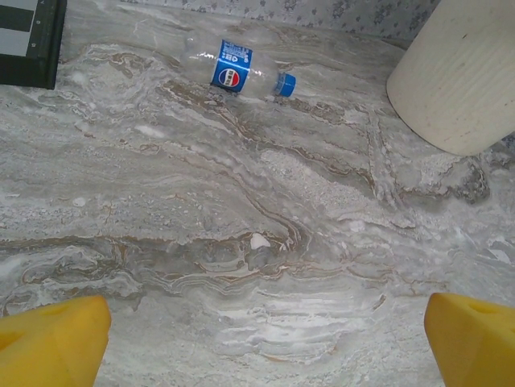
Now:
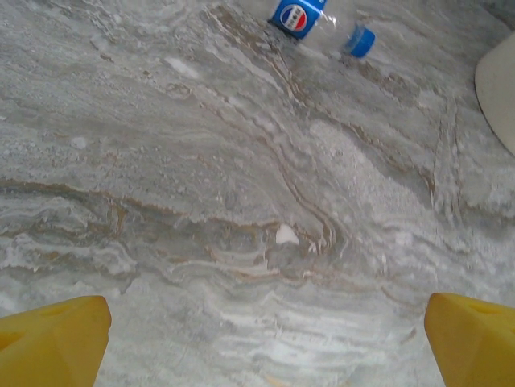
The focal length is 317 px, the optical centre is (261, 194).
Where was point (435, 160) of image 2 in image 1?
[369, 160]
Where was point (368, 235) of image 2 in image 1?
[326, 229]
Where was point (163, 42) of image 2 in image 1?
[131, 115]
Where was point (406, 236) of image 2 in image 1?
[359, 224]
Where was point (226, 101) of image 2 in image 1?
[189, 149]
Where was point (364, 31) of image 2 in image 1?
[286, 75]
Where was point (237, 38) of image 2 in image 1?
[189, 101]
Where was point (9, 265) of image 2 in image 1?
[40, 304]
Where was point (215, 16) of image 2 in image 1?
[168, 88]
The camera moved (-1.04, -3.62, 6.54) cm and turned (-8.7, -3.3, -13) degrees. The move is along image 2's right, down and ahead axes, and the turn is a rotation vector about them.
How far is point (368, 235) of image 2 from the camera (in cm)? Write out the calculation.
Same point in image 1: (326, 229)
Lens distortion: small
With the camera's turn undone = (326, 229) rotated by (8.7, 3.3, 13) degrees = (340, 197)
Shift in y = 197 − 235 = -38 px
Pixels from centre = 197 − 194 = 3 px
Depth = (focal length × move down − pixels from centre × move ahead) ÷ shift = (317 × (-3.62) − 3 × 6.54) ÷ (-38) = (-1147.54 − 19.62) ÷ (-38) = -1167.16 ÷ (-38) = 30.7 cm
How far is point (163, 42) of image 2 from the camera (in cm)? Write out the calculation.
Same point in image 1: (131, 115)
Lens distortion: small
With the camera's turn undone = (131, 115) rotated by (8.7, 3.3, 13) degrees = (172, 37)
Shift in x = 172 − 163 = 9 px, too small to triangulate
Depth ≈ 29.1 cm
